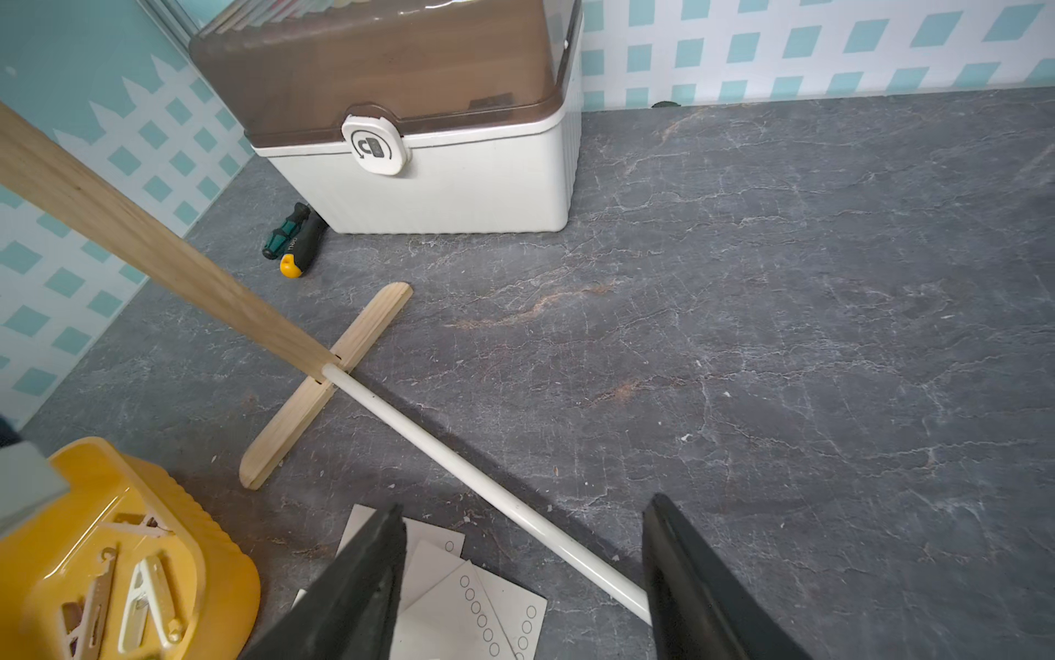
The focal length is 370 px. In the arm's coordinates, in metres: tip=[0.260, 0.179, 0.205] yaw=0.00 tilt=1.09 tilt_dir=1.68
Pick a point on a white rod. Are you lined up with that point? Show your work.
White rod: at (457, 468)
Going straight down, the gripper lands at: (580, 572)
Error right in the image ≈ -0.087 m
Error up in the image ≈ 0.062 m
Image right, in the arm's axes = (cos(yaw), sin(yaw)) = (cos(0.00), sin(0.00)) = (1.000, 0.000)
Image up, in the arm's axes = (-sin(yaw), cos(yaw)) = (0.000, 1.000)
Move = error right × image right + error up × image up = -0.087 × (1.000, 0.000) + 0.062 × (0.000, 1.000) = (-0.087, 0.062) m
Goal = tip + move = (0.260, 0.179) + (-0.087, 0.062) = (0.173, 0.241) m
Length of the move = √((-0.087)² + 0.062²) = 0.107 m
Lined up (within 0.02 m)? 0.107 ≥ 0.02, so no
